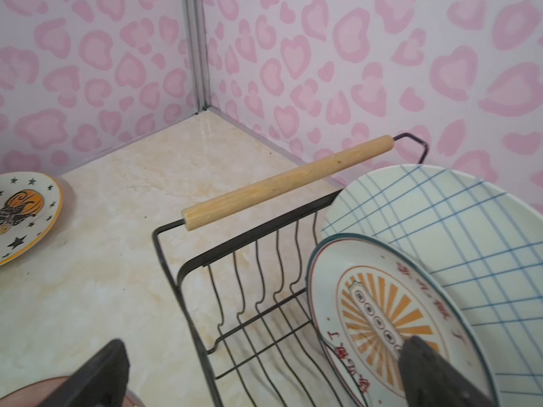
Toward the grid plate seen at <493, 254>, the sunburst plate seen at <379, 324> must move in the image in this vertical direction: up.
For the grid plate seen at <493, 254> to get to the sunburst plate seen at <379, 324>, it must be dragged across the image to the left.
